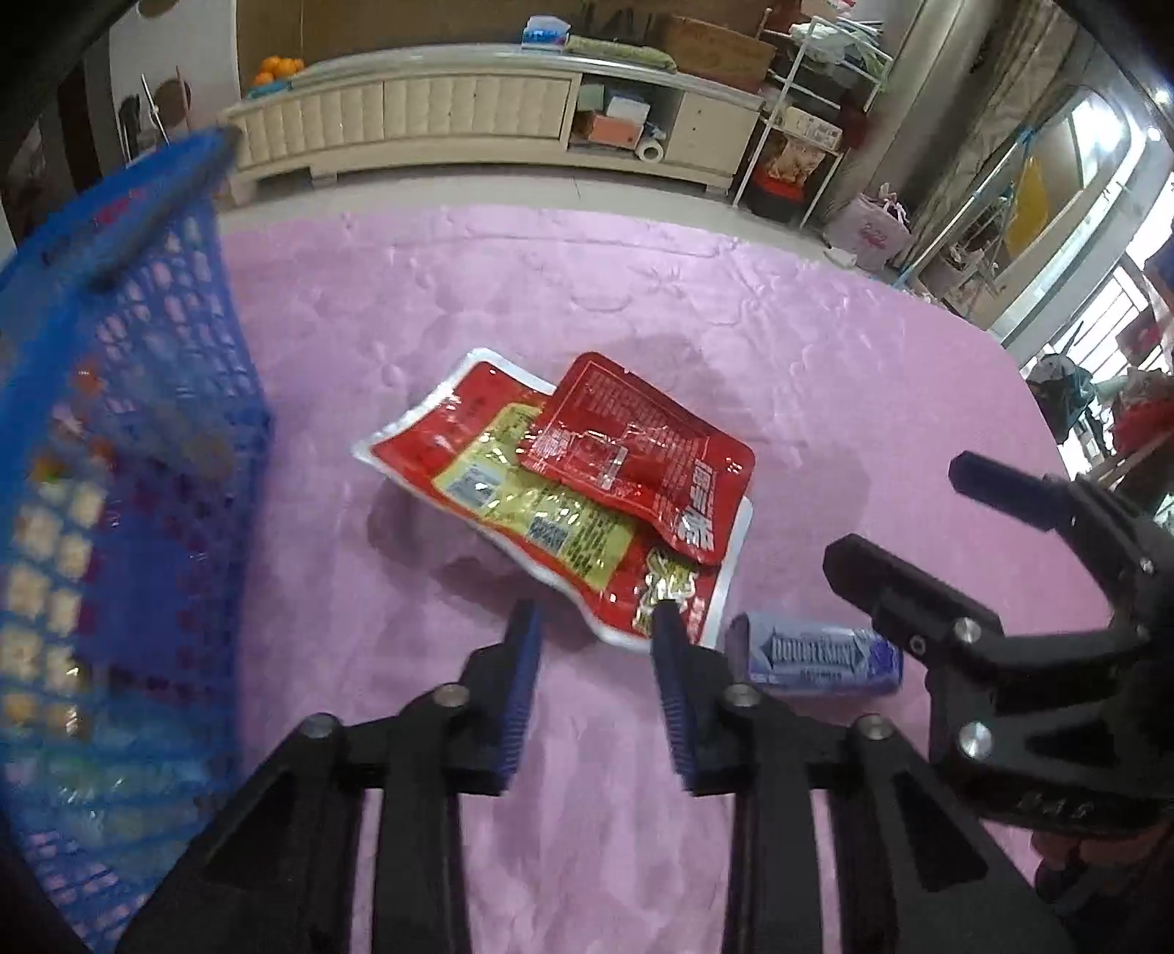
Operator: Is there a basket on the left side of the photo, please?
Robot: Yes, there is a basket on the left.
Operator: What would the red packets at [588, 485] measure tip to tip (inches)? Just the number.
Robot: 3.4
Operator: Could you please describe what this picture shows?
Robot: A wide-angle view from a gripper shows two shiny red packets and a small cylindrical container on a pink surface, with a blue plastic basket on the left, a second gripper on the right and a room with a long, low cabinet in the background.
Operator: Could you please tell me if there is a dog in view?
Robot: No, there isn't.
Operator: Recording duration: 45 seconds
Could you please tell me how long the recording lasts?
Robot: The recording lasts 45 seconds.
